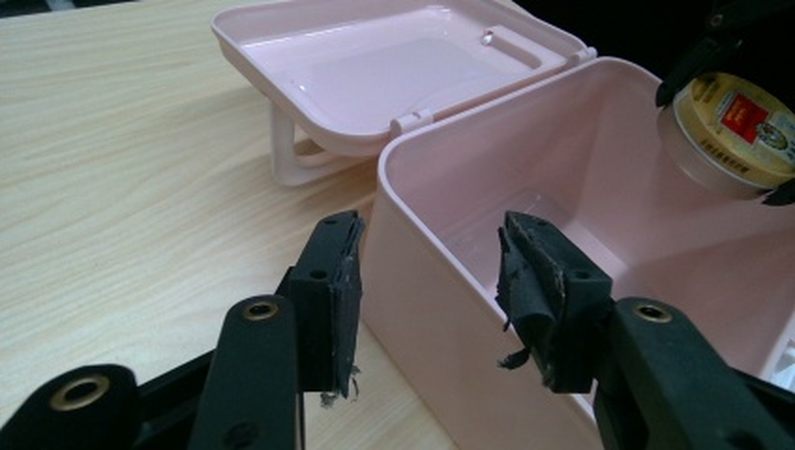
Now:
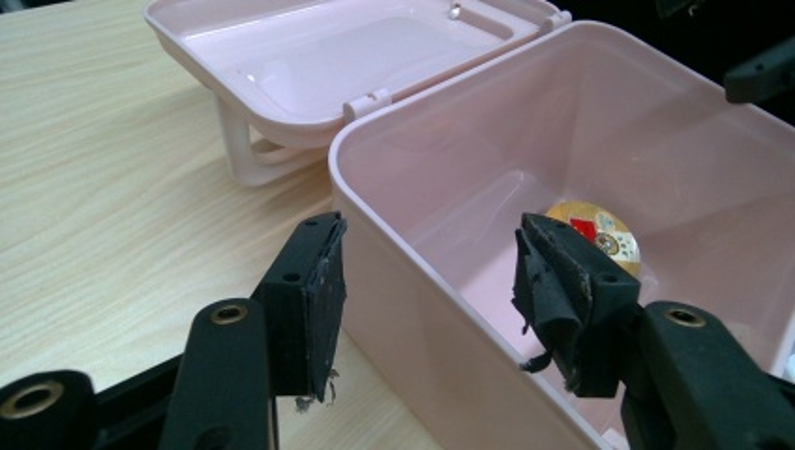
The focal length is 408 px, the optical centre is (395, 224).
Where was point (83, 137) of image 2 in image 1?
[136, 128]
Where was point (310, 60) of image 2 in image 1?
[354, 75]
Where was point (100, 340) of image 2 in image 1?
[146, 315]
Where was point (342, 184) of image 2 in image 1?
[390, 191]
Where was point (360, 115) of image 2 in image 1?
[406, 131]
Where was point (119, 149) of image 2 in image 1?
[168, 141]
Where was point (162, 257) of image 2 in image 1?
[203, 244]
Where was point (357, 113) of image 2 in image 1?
[403, 129]
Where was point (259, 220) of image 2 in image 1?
[293, 217]
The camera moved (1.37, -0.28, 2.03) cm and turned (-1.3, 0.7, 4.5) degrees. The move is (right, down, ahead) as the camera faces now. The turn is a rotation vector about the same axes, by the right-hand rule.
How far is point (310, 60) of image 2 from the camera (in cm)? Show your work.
In image 1: (354, 75)
Lens distortion: small
Without the rotation = (354, 75) rotated by (1.3, -0.7, -4.5) degrees = (337, 68)
Disparity in x = 337 − 310 = 27 px
Pixels from centre = 337 − 395 = -58 px
Depth = (focal length × move right − pixels from centre × move ahead) ÷ disparity = (408 × 1.37 − (-58) × 2.03) ÷ 27 = (558.96 − (-117.74)) ÷ 27 = 676.7 ÷ 27 = 25.1 cm
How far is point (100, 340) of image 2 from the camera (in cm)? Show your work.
In image 1: (146, 315)
Lens distortion: small
Without the rotation = (146, 315) rotated by (1.3, -0.7, -4.5) degrees = (148, 325)
Disparity in x = 148 − 100 = 48 px
Pixels from centre = 148 − 395 = -247 px
Depth = (focal length × move right − pixels from centre × move ahead) ÷ disparity = (408 × 1.37 − (-247) × 2.03) ÷ 48 = (558.96 − (-501.41)) ÷ 48 = 1060.37 ÷ 48 = 22.1 cm
